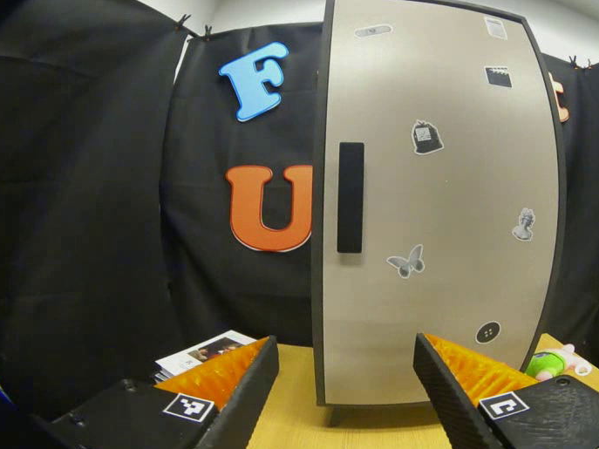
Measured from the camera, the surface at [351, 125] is 0.338 metres away.
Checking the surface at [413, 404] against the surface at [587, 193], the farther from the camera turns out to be the surface at [587, 193].
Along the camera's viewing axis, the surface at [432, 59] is 0.303 metres out.
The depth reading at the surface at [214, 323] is 0.922 metres.
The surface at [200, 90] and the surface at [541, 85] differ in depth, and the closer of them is the surface at [541, 85].
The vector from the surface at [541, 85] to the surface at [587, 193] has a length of 0.850 metres.
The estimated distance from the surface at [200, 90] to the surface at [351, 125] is 0.818 metres.
